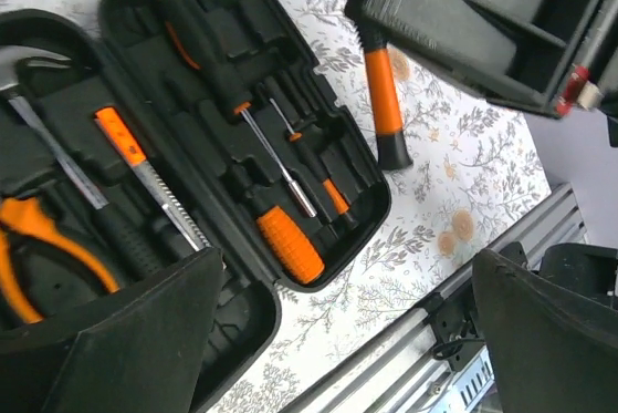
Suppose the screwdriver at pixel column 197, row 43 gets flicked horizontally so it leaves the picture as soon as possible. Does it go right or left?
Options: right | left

left

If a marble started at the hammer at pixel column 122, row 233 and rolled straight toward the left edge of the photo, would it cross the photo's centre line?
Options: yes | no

no

